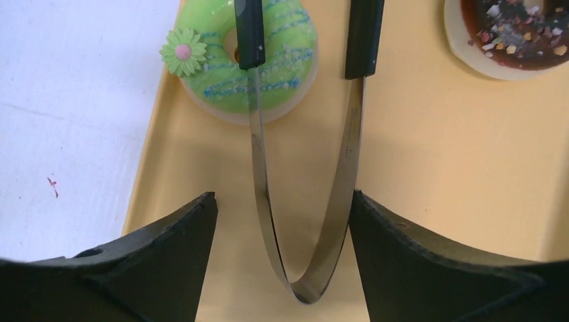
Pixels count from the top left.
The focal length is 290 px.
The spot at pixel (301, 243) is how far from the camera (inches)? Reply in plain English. The depth of the spot at pixel (301, 243) is 6.0 inches.
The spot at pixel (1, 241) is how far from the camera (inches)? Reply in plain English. The depth of the spot at pixel (1, 241) is 6.1 inches.
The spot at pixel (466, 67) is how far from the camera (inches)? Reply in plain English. The depth of the spot at pixel (466, 67) is 6.0 inches.
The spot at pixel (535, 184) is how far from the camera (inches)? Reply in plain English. The depth of the spot at pixel (535, 184) is 6.0 inches.
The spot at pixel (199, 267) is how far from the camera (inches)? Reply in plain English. The depth of the spot at pixel (199, 267) is 4.6 inches.
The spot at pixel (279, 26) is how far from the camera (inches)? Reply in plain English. The depth of the spot at pixel (279, 26) is 4.7 inches.
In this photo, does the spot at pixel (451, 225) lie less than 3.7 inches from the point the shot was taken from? no
